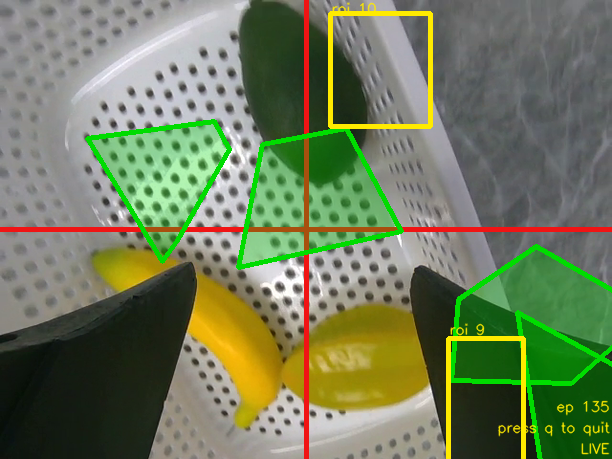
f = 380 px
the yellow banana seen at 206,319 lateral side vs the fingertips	left
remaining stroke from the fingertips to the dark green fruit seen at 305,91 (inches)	3
